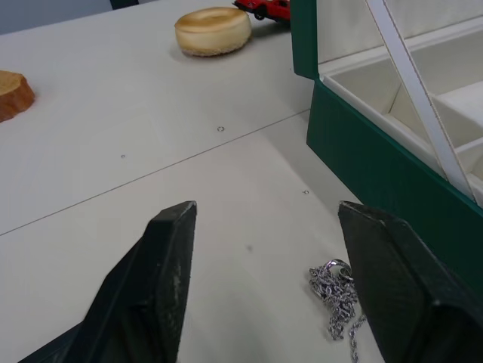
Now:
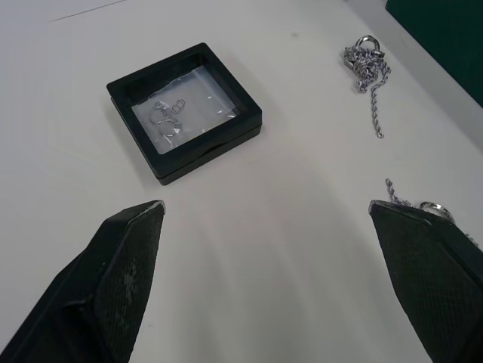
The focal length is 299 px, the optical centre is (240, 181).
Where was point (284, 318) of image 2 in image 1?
out of view
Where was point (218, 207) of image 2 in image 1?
out of view
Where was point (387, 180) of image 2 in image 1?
out of view
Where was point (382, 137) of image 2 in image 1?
out of view
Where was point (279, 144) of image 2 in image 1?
out of view
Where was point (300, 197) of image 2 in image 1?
out of view
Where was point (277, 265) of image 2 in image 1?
out of view
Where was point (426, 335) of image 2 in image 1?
on the gripper
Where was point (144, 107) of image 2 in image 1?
out of view
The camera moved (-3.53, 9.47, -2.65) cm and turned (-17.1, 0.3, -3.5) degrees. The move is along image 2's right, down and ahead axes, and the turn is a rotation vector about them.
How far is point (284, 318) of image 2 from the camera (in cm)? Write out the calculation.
In image 1: out of view, so can't triangulate
Depth ≈ 14.1 cm
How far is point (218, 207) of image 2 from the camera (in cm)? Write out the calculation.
In image 1: out of view, so can't triangulate
Depth ≈ 16.8 cm
